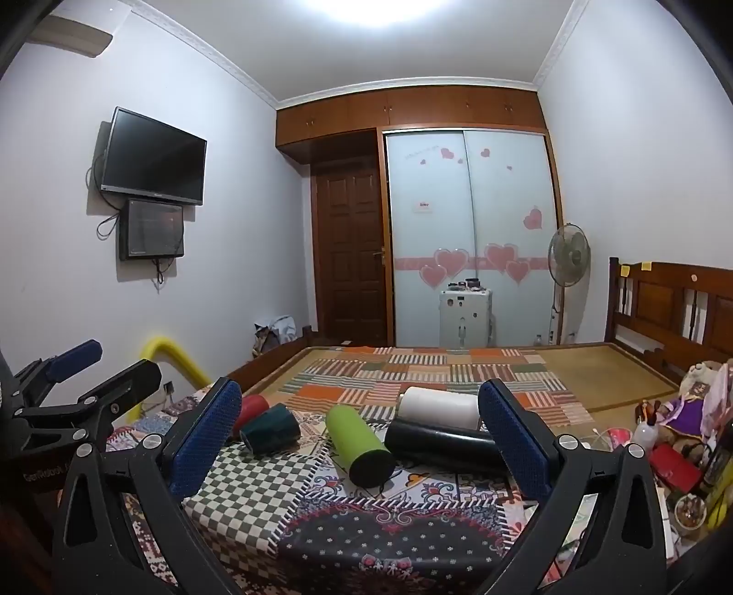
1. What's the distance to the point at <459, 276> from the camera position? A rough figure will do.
2.2 m
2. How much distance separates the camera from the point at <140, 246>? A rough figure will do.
1.0 m
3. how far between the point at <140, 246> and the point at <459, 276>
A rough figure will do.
2.2 m
